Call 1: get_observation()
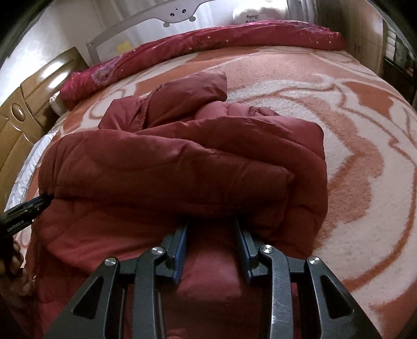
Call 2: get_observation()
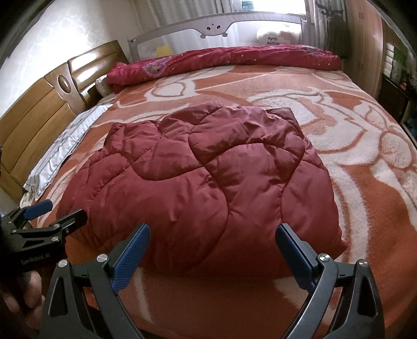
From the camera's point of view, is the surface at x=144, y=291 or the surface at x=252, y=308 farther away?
The surface at x=144, y=291.

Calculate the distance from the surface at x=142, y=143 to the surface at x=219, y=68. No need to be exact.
Approximately 0.83 m.

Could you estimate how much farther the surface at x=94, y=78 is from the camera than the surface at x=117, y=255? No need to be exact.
Approximately 0.88 m.

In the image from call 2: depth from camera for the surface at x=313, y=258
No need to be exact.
Approximately 0.07 m.

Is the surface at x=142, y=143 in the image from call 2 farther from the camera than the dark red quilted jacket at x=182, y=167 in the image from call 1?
Yes.

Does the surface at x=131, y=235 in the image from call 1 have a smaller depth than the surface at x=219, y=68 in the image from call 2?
Yes.

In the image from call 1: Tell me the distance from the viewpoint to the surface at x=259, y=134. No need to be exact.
Approximately 0.10 m.

